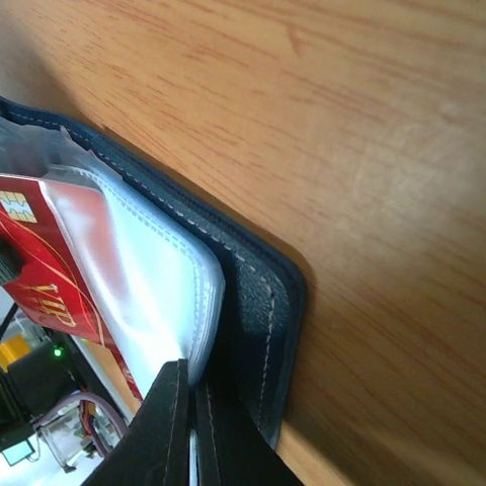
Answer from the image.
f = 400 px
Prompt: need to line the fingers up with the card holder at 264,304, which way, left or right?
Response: right

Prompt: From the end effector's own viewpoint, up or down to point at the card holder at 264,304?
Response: up

